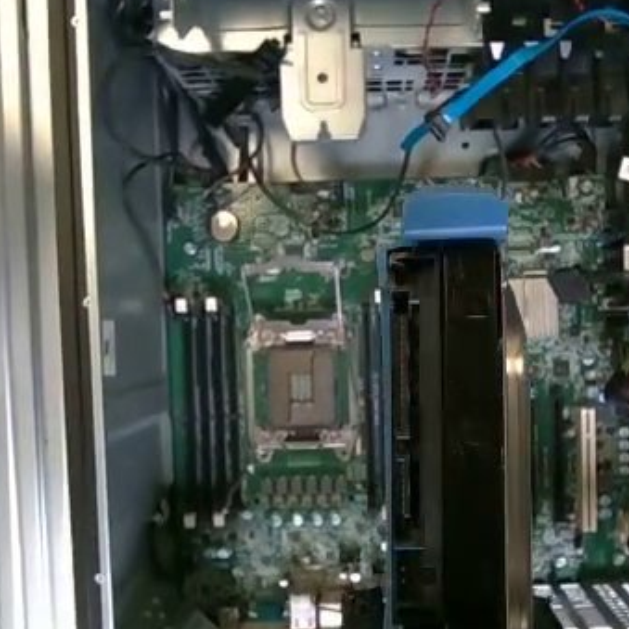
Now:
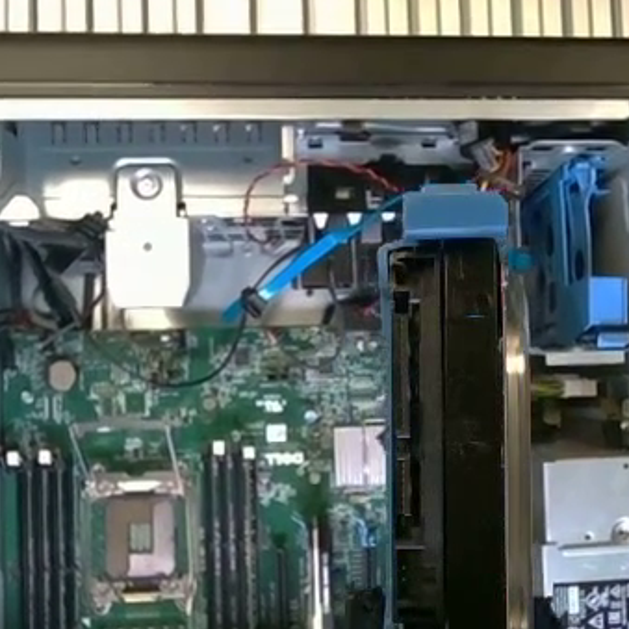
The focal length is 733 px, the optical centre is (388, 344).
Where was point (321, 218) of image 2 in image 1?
[498, 47]
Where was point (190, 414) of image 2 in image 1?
[348, 266]
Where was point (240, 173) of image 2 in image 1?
[414, 0]
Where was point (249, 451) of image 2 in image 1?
hidden
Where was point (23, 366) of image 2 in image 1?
[185, 218]
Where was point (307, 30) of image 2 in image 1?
out of view
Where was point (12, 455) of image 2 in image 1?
[180, 302]
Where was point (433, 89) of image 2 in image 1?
out of view
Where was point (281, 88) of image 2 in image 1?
out of view
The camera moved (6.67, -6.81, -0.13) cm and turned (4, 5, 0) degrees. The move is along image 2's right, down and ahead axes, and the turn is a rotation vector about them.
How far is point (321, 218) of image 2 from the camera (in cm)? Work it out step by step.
Same point in image 1: (498, 47)
Lens distortion: small
Without the rotation = (498, 47) rotated by (-4, -5, 0) degrees = (431, 107)
Disparity in y = 107 - 218 = -111 px
Pixels from centre = 107 - 344 = -237 px
Depth = (focal length * move down - pixels from centre * move ahead) / disparity = (733 * (-6.81) - (-237) * (-0.13)) / (-111) = (-4991.73 - 30.81) / (-111) = -5022.54 / (-111) = 45.2 cm
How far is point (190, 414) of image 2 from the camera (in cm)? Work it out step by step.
Same point in image 1: (348, 266)
Lens distortion: small
Without the rotation = (348, 266) rotated by (-4, -5, 0) degrees = (284, 317)
Disparity in y = 317 - 414 = -97 px
Pixels from centre = 317 - 344 = -27 px
Depth = (focal length * move down - pixels from centre * move ahead) / disparity = (733 * (-6.81) - (-27) * (-0.13)) / (-97) = (-4991.73 - 3.51) / (-97) = -4995.24 / (-97) = 51.5 cm
